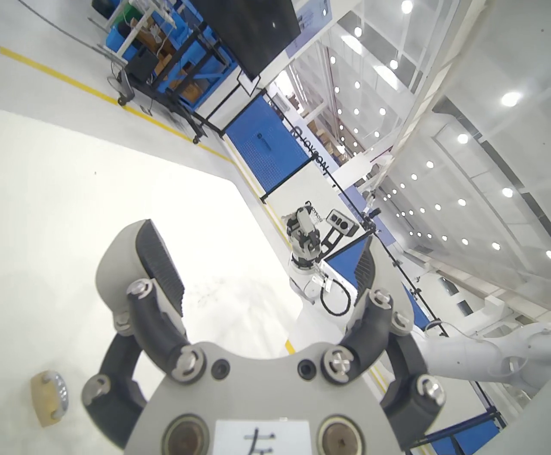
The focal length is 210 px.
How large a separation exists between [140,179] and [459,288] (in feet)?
23.098

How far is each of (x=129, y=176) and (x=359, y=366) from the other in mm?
496

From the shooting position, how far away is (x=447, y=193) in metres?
4.798

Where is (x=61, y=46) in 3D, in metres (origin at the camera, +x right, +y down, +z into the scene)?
(-1.733, -1.525, 1.492)

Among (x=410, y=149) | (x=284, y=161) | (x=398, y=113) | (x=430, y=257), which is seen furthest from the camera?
(x=430, y=257)

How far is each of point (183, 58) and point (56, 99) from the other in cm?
160.5

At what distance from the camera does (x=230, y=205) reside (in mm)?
736

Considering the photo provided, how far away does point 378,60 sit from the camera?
3.974m

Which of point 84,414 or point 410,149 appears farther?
point 410,149

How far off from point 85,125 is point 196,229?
1.488m

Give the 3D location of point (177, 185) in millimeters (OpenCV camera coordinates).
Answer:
(-236, -110, 538)

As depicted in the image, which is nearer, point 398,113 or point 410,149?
point 398,113

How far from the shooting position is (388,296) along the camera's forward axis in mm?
85

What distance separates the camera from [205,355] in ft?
0.204

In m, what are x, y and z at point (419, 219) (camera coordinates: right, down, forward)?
(4.582, -0.233, 6.047)

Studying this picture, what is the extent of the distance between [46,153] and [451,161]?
5.789 meters

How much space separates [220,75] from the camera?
2662 mm

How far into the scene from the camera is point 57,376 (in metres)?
0.147

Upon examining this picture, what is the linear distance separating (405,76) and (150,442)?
543.2cm

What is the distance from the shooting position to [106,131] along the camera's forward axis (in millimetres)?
1435

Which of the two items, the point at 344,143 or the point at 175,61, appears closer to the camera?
the point at 175,61

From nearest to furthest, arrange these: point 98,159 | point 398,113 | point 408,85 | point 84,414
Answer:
point 84,414 < point 98,159 < point 408,85 < point 398,113

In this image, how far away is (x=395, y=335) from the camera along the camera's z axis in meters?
0.080
